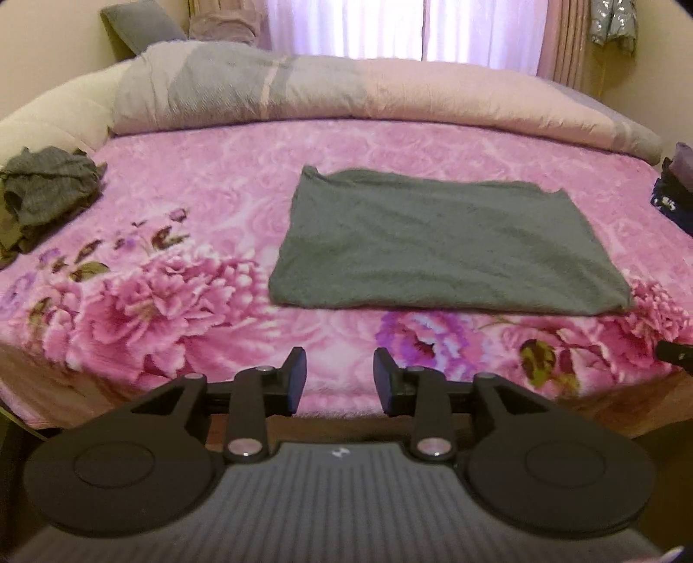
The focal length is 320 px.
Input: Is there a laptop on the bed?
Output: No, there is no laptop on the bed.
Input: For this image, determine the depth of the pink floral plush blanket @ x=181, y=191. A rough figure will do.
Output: 21 in
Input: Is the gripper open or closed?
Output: It is open.
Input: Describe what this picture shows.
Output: A black two-fingered gripper faces a bed with a pink floral cover, on which a grey-green cloth lies spread out in front of a long rolled quilt, with more fabric items at the sides and a curtained window behind.
